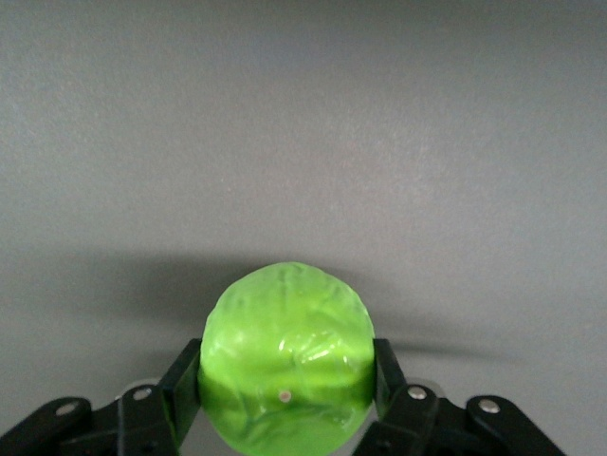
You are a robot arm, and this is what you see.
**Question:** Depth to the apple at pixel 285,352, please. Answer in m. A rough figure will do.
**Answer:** 0.12

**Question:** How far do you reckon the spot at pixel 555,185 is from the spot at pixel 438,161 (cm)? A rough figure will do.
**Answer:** 6

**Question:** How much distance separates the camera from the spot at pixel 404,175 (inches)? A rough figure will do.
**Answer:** 7

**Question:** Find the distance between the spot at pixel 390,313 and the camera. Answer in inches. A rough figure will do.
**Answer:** 8

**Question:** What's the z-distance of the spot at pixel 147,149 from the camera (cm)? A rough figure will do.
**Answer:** 19

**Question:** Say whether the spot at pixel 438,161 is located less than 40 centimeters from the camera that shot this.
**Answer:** Yes

